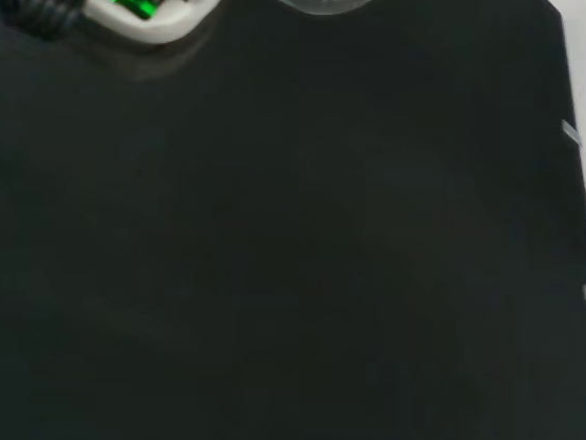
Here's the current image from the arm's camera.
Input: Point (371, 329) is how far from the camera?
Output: ~507mm.
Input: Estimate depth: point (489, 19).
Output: ~856mm.
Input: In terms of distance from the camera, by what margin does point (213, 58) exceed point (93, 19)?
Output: ~66mm.
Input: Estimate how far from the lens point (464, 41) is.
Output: ~785mm.
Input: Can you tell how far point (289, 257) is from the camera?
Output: ~474mm.
